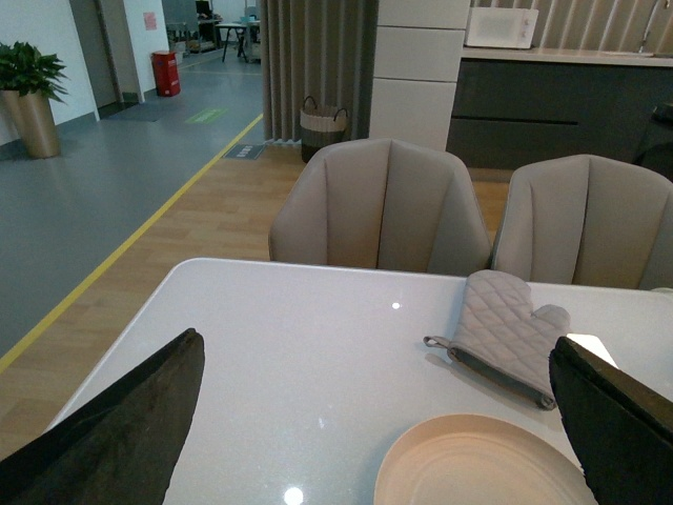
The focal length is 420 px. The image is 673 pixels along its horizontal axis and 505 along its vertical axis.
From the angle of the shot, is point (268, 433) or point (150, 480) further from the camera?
point (268, 433)

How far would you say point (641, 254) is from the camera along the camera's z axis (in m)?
0.87

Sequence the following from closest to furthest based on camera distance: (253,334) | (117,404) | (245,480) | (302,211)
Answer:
(117,404) → (245,480) → (253,334) → (302,211)

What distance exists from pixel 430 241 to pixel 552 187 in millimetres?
270

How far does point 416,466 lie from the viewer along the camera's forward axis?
0.44 metres

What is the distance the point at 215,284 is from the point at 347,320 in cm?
25.2

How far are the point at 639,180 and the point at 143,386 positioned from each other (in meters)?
1.02

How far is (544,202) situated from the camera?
33.94 inches

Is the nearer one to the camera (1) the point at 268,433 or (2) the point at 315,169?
(1) the point at 268,433

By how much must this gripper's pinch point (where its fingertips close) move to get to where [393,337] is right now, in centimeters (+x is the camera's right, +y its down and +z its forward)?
(7.7, 9.7, 52.6)

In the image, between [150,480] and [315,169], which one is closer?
[150,480]

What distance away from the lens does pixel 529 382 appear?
1.639 ft

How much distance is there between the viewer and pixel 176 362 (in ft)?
0.28

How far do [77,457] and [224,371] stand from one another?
52.8 cm

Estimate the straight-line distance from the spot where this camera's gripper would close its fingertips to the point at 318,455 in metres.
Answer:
0.40

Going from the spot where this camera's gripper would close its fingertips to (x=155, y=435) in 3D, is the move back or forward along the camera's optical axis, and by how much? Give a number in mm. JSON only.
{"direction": "back", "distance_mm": 23}

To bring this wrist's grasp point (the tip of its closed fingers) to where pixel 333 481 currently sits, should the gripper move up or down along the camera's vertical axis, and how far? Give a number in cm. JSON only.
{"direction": "down", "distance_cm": 20.8}

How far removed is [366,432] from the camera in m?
0.48

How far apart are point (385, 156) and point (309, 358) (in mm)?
486

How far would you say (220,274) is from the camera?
0.77 m

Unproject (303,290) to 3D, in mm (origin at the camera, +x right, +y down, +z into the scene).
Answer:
(-57, 57, 734)

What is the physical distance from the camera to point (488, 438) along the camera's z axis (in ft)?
1.50

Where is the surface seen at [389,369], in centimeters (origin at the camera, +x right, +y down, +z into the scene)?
(7.3, 15.1, 56.9)

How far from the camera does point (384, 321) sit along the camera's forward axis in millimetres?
660

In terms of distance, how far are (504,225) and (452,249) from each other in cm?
11.4

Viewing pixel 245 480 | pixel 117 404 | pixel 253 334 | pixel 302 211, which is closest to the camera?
pixel 117 404

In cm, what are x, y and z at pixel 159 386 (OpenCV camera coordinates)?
(-3.3, 2.4, 7.9)
